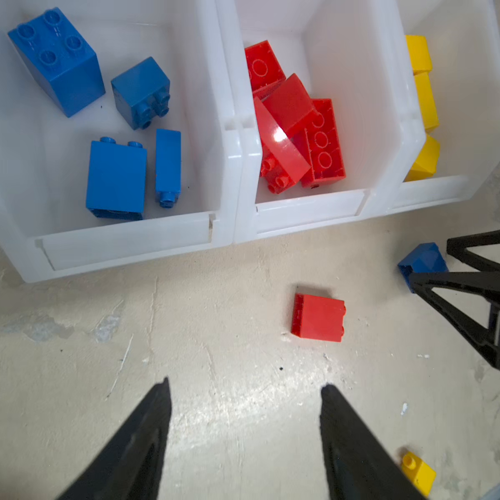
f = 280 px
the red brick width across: 42 millimetres.
